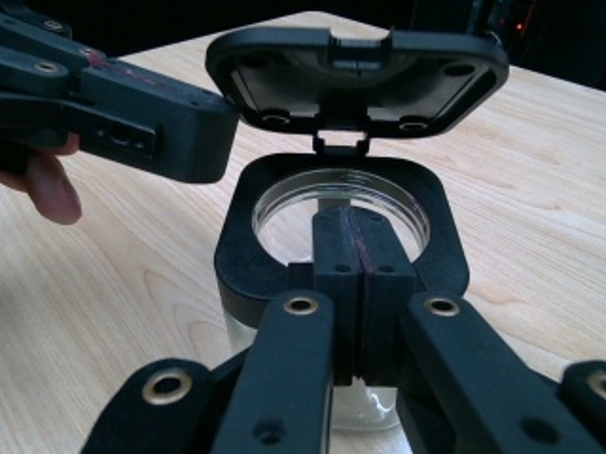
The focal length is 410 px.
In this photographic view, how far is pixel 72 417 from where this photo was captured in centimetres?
16.5

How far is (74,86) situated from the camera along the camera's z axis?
110 millimetres

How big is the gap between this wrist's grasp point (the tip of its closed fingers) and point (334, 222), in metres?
0.02

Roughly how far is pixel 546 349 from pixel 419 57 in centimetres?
16.5

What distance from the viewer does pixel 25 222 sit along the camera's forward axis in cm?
25.6

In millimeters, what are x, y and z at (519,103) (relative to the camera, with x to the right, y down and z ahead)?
(210, -120, 391)

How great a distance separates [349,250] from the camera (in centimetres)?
8.6

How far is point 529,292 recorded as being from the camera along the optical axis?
21.4 centimetres

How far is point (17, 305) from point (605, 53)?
5.480ft

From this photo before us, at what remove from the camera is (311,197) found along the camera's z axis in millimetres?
153

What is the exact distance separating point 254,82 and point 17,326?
179mm

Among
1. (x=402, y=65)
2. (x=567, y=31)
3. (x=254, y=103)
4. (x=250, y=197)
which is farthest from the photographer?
(x=567, y=31)

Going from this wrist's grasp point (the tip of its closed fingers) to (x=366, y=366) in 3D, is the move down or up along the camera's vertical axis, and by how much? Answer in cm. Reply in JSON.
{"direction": "down", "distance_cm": 2.0}

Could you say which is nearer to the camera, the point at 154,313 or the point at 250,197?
the point at 250,197

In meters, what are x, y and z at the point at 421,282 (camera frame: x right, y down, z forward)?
(0.026, 0.012, 0.088)

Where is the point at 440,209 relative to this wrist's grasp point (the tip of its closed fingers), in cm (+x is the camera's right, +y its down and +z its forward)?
(3.0, -1.2, 1.0)

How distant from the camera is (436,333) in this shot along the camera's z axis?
6.4cm

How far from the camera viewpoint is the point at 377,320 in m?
0.08

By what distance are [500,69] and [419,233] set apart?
0.176ft

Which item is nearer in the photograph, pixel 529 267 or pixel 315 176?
pixel 315 176

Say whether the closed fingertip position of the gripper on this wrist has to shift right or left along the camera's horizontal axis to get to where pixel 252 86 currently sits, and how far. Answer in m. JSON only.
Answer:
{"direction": "left", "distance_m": 0.024}

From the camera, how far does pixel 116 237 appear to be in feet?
0.81

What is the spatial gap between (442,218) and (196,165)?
72mm

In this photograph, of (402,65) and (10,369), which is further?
(10,369)

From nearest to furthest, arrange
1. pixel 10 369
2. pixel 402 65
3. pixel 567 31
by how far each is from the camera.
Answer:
pixel 402 65
pixel 10 369
pixel 567 31

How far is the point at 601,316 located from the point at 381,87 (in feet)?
0.60

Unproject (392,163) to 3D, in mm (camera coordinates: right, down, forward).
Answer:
(33, -23, 151)
